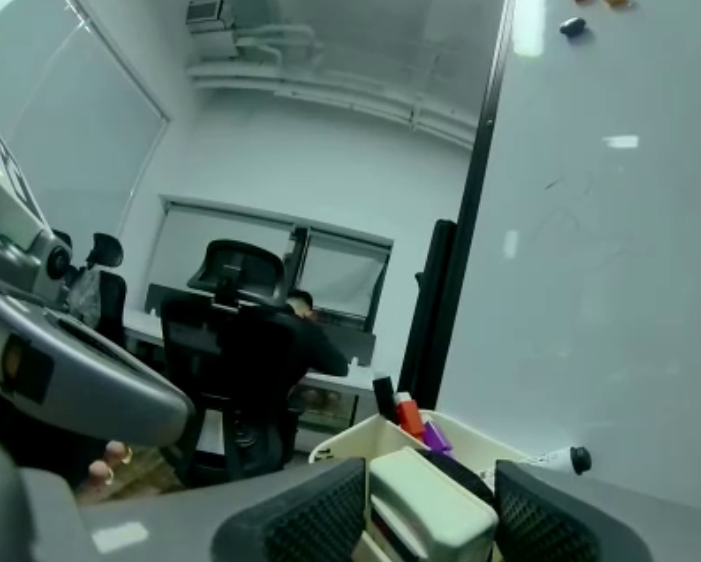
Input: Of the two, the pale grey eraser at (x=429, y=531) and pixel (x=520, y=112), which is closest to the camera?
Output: pale grey eraser at (x=429, y=531)
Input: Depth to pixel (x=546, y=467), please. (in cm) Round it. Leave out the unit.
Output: 9
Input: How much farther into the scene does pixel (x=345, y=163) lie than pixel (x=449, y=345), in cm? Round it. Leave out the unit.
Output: 203
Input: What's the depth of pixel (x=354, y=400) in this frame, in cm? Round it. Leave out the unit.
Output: 215
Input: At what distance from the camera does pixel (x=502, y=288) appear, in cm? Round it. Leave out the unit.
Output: 17
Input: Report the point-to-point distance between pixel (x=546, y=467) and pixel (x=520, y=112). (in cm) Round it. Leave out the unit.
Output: 29
